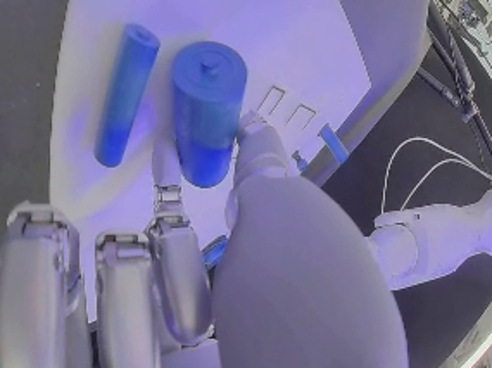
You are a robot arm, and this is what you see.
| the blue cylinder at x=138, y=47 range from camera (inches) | 3 |
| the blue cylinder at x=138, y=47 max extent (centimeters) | 5 |
